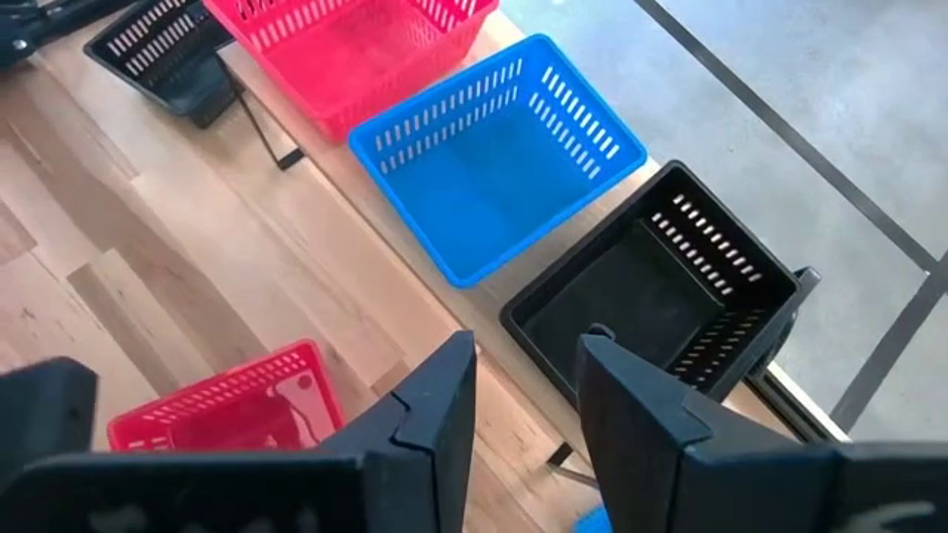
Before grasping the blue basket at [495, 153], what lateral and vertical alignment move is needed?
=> left by 0.001m; up by 0.012m
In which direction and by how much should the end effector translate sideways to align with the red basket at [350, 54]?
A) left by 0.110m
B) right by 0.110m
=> A
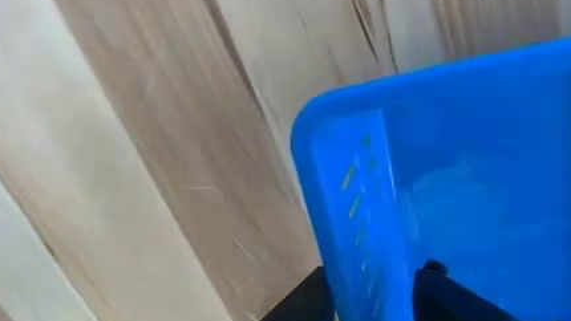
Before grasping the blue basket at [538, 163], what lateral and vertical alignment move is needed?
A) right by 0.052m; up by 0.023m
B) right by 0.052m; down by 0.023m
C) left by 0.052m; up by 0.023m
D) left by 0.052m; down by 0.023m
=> A
